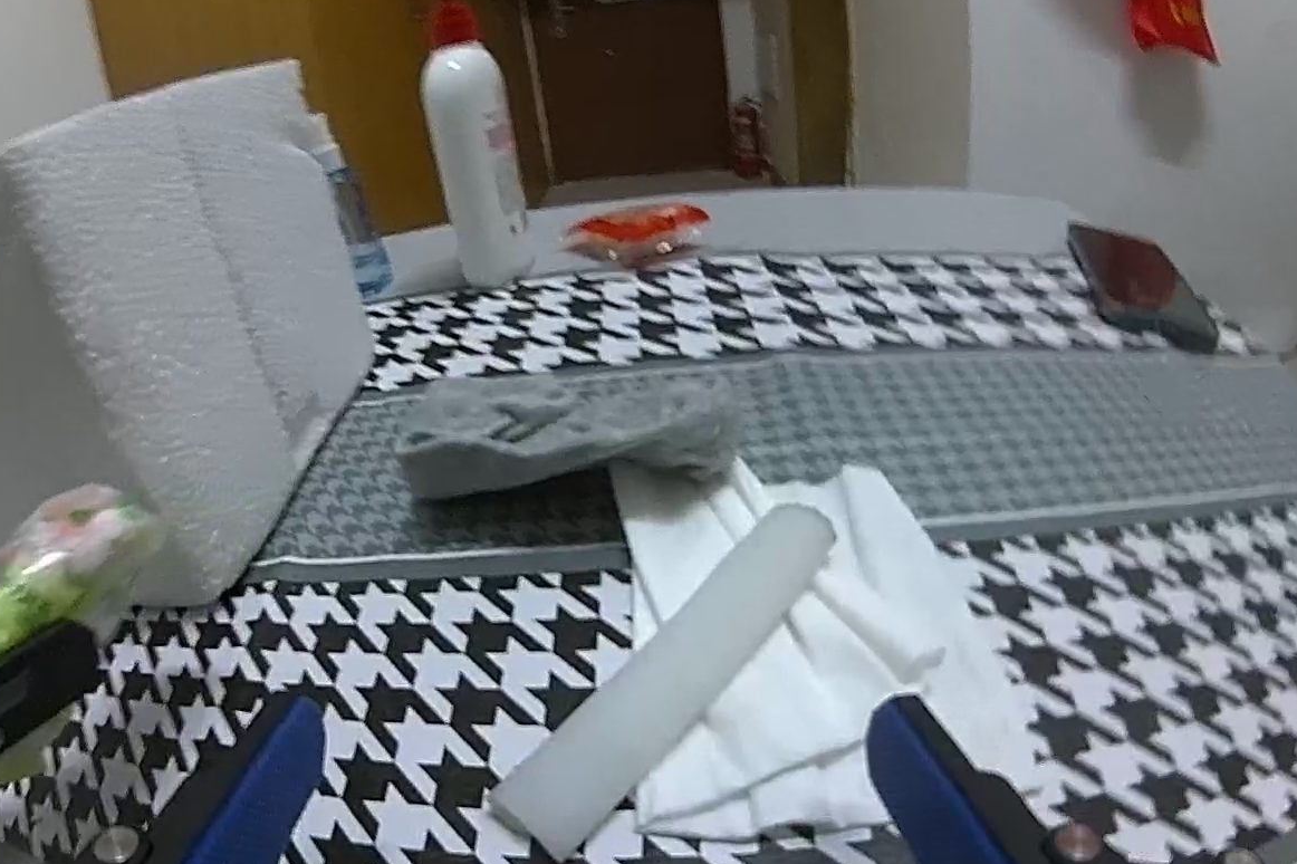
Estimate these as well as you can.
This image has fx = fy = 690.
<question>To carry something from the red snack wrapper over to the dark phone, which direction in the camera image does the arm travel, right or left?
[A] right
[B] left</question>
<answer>A</answer>
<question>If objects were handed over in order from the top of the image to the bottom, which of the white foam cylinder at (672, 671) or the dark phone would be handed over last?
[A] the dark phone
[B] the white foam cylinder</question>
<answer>B</answer>
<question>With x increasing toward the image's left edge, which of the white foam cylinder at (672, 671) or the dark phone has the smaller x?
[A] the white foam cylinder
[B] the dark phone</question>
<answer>B</answer>
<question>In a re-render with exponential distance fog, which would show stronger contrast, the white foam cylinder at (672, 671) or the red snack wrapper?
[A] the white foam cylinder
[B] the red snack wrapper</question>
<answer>A</answer>
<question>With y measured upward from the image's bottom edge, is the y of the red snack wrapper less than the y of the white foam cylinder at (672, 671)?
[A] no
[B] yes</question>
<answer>A</answer>
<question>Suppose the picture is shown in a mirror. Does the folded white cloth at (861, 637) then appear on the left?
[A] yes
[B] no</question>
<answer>A</answer>
